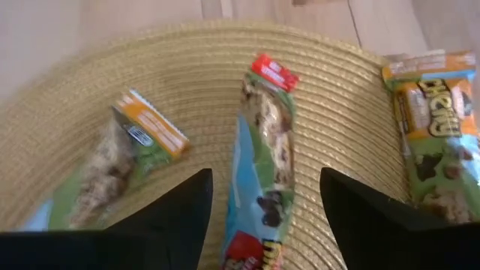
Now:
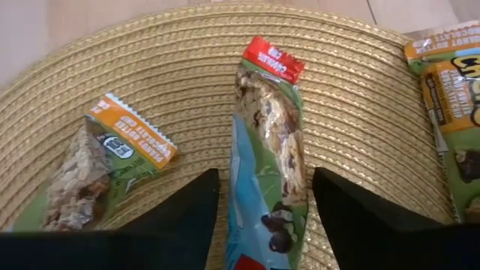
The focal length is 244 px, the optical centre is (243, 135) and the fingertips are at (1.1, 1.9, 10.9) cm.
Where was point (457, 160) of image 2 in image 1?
[416, 162]
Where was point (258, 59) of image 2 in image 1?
[261, 71]
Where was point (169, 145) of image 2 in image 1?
[181, 138]
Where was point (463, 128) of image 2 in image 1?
[421, 137]
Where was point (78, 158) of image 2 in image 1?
[107, 142]
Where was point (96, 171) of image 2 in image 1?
[122, 154]
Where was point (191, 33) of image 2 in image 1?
[204, 42]
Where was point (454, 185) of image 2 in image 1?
[413, 183]
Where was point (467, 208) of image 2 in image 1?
[421, 202]
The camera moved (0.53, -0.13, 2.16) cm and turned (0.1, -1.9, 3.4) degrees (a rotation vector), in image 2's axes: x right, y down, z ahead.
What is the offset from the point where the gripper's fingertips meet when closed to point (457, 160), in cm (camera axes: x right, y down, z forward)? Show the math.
Match in image 1: (416, 162)
Lens distortion: small
With the camera's turn undone = (416, 162) rotated by (-0.1, 1.9, -3.4) degrees = (430, 152)
Shift in x = 430 − 457 = -27 px
Pixels from centre = 430 − 243 = 187 px
Depth = (focal length × move right − pixels from centre × move ahead) ÷ shift = (244 × 0.53 − 187 × 2.16) ÷ (-27) = (129.32 − 403.92) ÷ (-27) = -274.6 ÷ (-27) = 10.2 cm
Right of the camera = (x − centre x) × depth ÷ focal length = (457 − 243) × 10.2 ÷ 244 = 8.9 cm
Down from the camera = (y − centre y) × depth ÷ focal length = (160 − 135) × 10.2 ÷ 244 = 1.0 cm
From the fingertips = (right, down, depth) − fingertips = (8.9, 1.0, 10.2) − (1.1, 1.9, 10.9) = (7.8, -0.9, -0.7) cm
Between the fingers? no
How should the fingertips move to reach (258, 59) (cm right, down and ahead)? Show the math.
Match in image 1: (261, 71)
Lens distortion: small
With the camera's turn undone = (261, 71) rotated by (-0.1, 1.9, -3.4) degrees = (265, 70)
Shift in y = 70 − 59 = 11 px
Pixels from centre = 70 − 135 = -65 px
Depth = (focal length × move down − pixels from centre × move ahead) ÷ shift = (244 × (-0.13) − (-65) × 2.16) ÷ 11 = (-31.72 − (-140.4)) ÷ 11 = 108.68 ÷ 11 = 9.9 cm
Right of the camera = (x − centre x) × depth ÷ focal length = (258 − 243) × 9.9 ÷ 244 = 0.6 cm
Down from the camera = (y − centre y) × depth ÷ focal length = (59 − 135) × 9.9 ÷ 244 = -3.1 cm
From the fingertips = (right, down, depth) − fingertips = (0.6, -3.1, 9.9) − (1.1, 1.9, 10.9) = (-0.5, -5.0, -1.0) cm
Between the fingers? no
